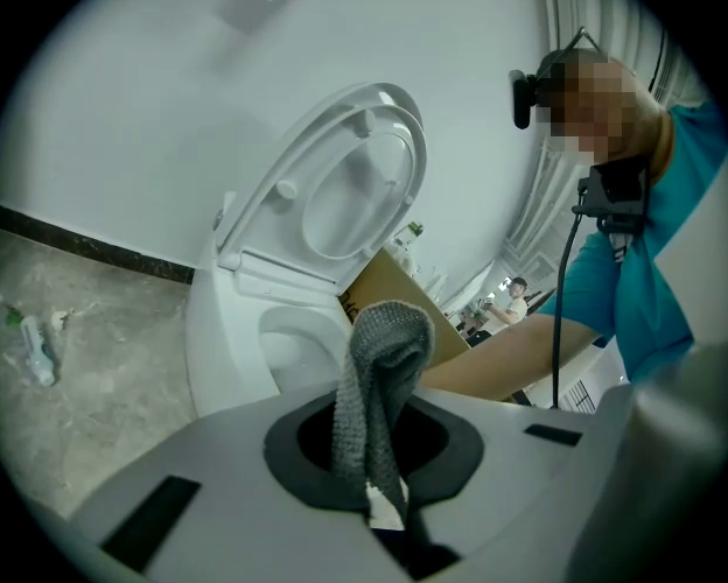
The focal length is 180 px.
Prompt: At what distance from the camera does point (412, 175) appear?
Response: 41.3 centimetres

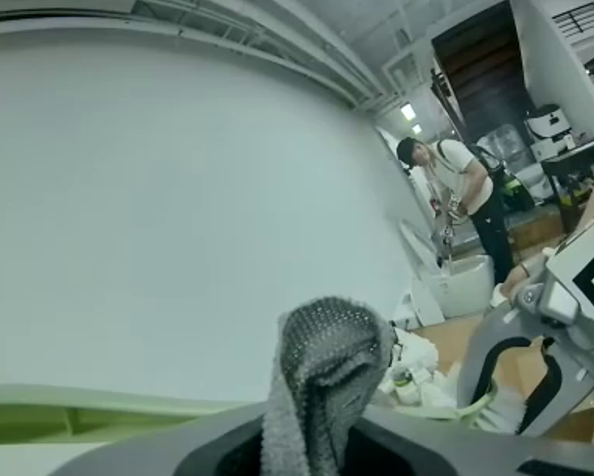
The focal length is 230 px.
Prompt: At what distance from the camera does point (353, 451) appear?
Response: 6.1 centimetres

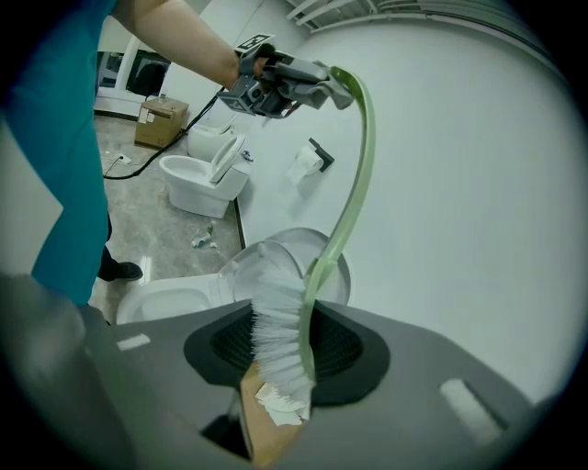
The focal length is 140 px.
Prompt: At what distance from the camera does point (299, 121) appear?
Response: 93.3 centimetres

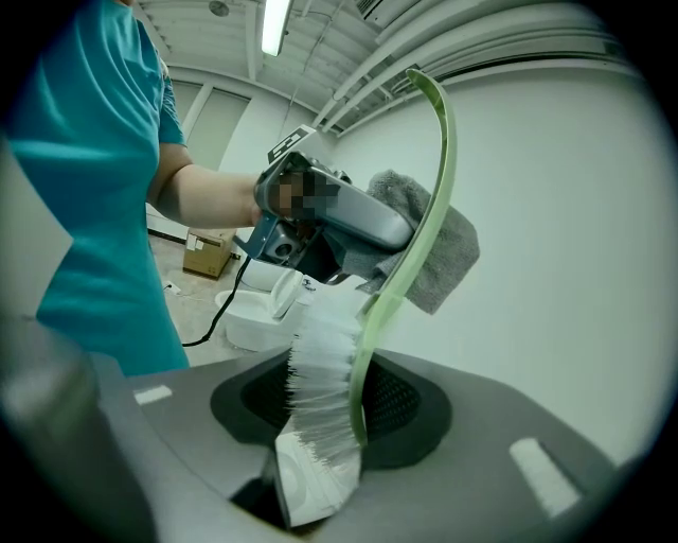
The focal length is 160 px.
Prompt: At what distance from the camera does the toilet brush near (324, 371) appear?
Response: 8.0 centimetres

